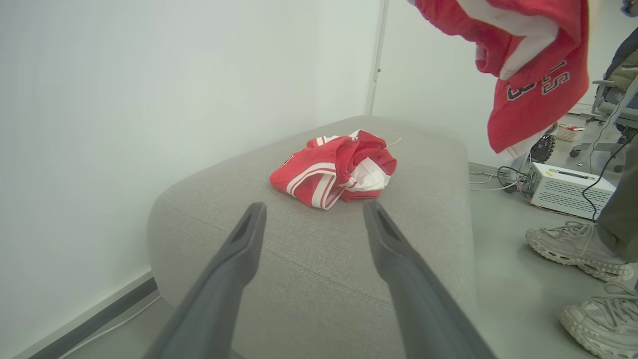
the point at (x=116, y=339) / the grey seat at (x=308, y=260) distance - 22 inches.
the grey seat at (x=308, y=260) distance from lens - 12 inches.
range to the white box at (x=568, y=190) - 40 inches.
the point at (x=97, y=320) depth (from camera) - 21 inches.
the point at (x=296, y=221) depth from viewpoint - 14 inches.
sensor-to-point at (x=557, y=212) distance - 43 inches.
